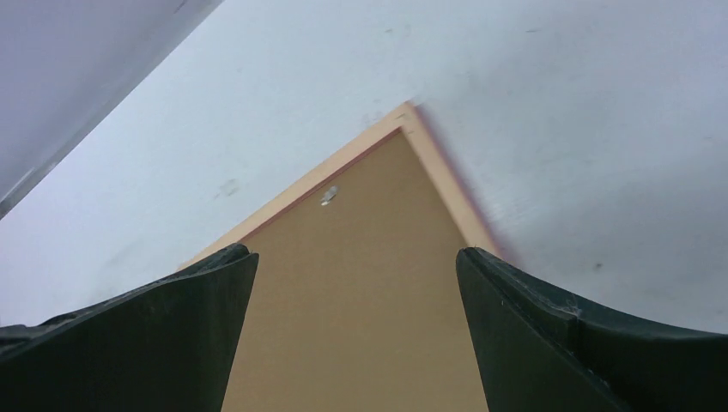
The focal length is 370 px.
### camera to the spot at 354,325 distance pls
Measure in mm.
About 342 millimeters

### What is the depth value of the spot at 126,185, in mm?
About 507 millimeters

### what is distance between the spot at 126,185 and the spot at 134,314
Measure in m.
About 0.512 meters

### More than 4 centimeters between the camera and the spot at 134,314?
Yes

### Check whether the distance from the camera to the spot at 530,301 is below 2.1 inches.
No

